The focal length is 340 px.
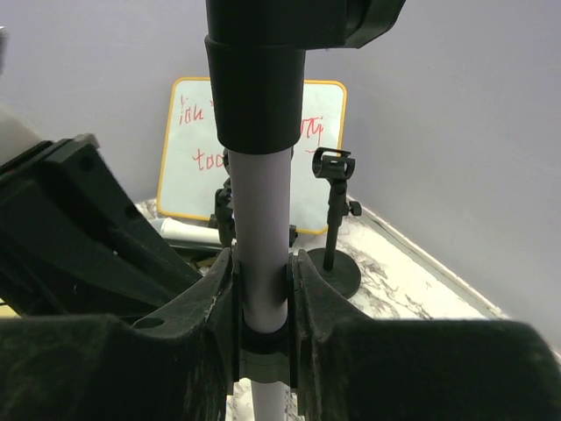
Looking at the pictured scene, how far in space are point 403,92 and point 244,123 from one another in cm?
54.7

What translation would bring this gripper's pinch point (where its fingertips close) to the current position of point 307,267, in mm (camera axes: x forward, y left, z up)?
(-33, -14, 1)

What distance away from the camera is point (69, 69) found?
1.954 feet

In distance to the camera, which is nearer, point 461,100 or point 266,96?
point 266,96

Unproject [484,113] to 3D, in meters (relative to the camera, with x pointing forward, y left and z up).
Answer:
(0.455, -0.269, 0.133)

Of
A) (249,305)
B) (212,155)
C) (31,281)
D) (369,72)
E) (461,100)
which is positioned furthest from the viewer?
(212,155)

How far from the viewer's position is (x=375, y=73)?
23.75 inches

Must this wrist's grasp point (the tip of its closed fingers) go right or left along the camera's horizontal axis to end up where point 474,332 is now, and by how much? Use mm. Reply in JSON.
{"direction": "right", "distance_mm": 24}

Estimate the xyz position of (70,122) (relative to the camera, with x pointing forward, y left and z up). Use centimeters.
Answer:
(63.7, 39.8, 17.0)

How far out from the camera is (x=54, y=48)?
571mm

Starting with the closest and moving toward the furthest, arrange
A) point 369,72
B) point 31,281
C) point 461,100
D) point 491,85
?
point 31,281
point 491,85
point 461,100
point 369,72

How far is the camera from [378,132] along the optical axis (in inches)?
25.34

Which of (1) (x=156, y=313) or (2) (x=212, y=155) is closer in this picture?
(1) (x=156, y=313)

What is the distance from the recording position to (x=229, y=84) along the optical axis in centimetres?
8.3

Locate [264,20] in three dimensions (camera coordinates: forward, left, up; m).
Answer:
(0.074, 0.004, 0.042)

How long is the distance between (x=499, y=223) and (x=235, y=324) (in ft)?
1.62

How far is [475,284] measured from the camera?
1.849ft

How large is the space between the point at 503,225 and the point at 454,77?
221 mm

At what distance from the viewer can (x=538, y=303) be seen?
482 millimetres

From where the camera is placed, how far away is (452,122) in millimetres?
502

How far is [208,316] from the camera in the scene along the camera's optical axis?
0.08 meters

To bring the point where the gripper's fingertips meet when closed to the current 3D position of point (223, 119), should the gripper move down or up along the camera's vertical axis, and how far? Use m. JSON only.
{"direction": "up", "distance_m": 0.044}

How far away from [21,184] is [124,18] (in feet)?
1.94

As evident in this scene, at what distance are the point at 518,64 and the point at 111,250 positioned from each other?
0.47 metres

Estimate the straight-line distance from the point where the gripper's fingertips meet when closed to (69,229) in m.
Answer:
0.09

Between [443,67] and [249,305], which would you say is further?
[443,67]

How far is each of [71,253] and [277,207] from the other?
0.11 meters
